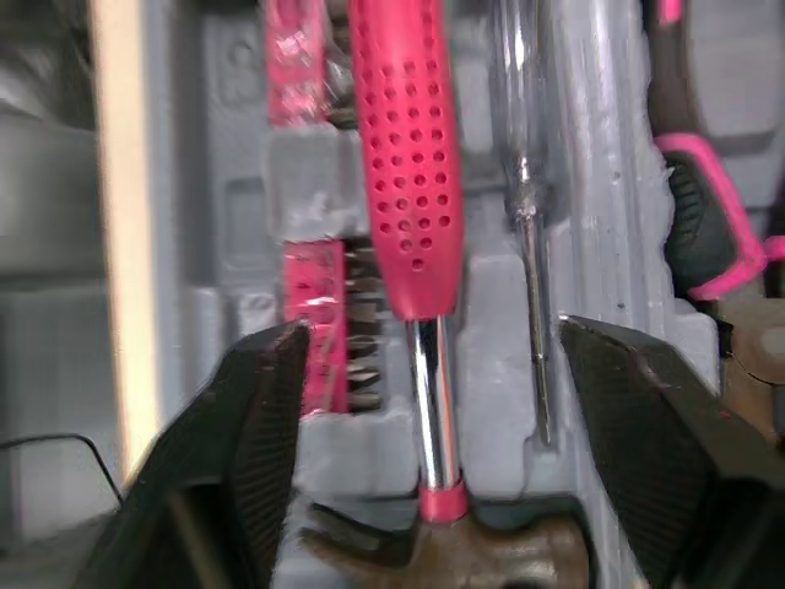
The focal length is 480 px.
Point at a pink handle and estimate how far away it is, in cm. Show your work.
Position in the image: (399, 46)
Edges: (364, 162), (458, 152)
Size in the image = √((458 − 364)² + (162 − 152)²) = 95 px
Actual size ≈ 2.3 cm
Depth = focal length × actual size ÷ size in the image = 480 × 2.3 ÷ 95 = 11.6 cm
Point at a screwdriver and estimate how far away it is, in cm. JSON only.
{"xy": [519, 76], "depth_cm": 12.9}
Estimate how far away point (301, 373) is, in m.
0.10
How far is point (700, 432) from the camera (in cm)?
6.0
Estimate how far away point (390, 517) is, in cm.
12.7
